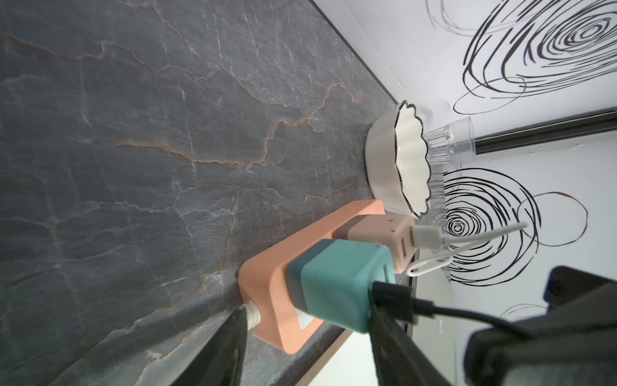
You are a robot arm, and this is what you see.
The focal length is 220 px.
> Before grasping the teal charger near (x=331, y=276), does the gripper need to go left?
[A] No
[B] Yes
[A]
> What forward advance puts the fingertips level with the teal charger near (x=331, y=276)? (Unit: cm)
1.1 cm
